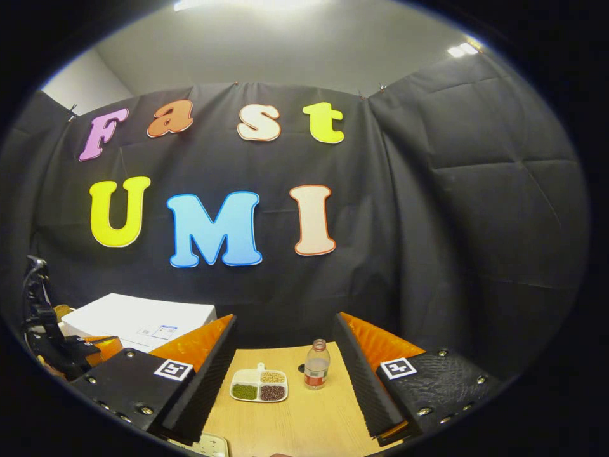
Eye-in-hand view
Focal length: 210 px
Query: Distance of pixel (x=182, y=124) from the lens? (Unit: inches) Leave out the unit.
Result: 27.5
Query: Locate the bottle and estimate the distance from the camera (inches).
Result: (x=316, y=364), 14.3 in
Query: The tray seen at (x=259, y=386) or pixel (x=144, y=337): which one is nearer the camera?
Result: pixel (x=144, y=337)
